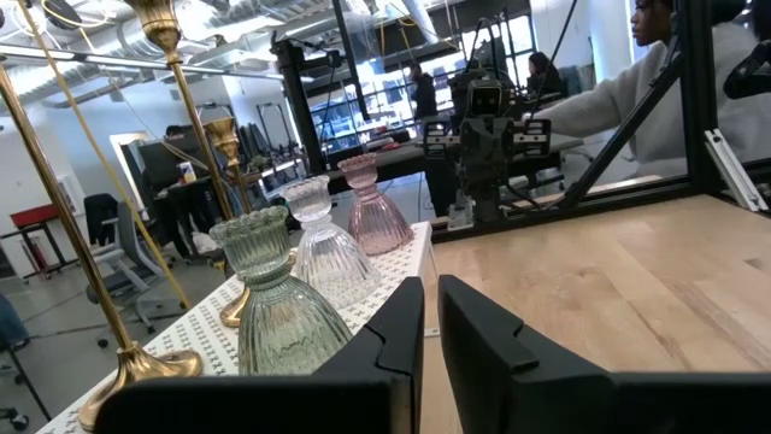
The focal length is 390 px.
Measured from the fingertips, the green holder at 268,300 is 10.4 cm away.
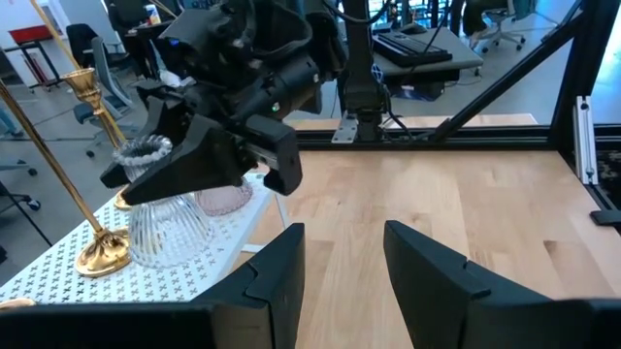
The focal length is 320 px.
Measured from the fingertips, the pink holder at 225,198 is 25.1 cm away.
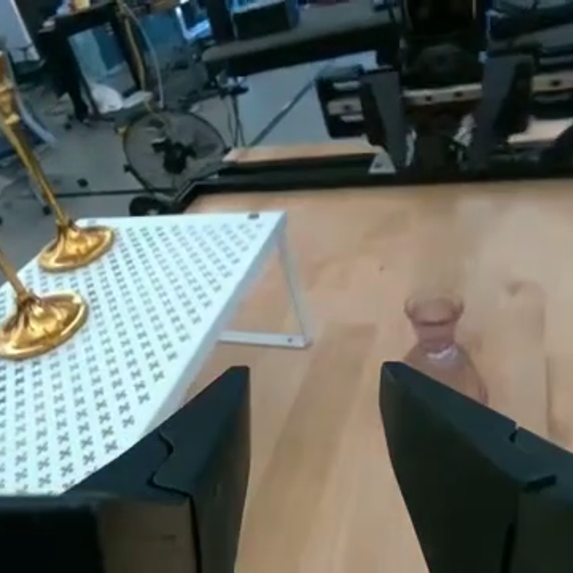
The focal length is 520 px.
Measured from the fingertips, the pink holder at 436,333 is 25.3 cm away.
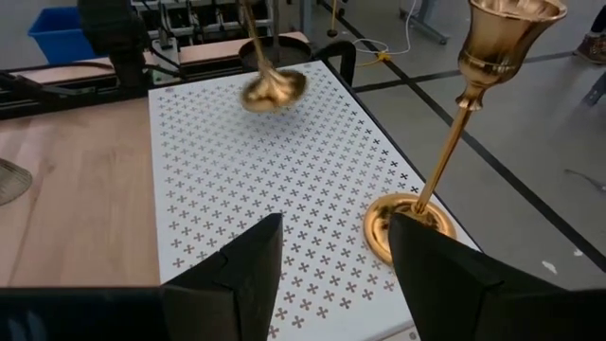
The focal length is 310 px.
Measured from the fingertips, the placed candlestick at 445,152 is 9.4 cm away.
